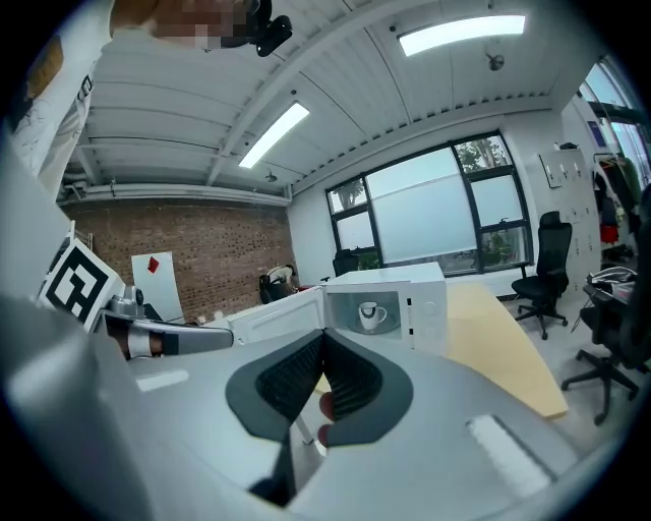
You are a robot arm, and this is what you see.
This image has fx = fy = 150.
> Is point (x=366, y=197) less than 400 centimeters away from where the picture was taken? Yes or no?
Yes.
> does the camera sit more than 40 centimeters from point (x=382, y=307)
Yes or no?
Yes.
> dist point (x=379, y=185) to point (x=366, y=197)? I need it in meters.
0.348 meters.
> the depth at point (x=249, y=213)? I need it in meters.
3.172 meters.
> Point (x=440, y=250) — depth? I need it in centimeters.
220.3 centimeters.
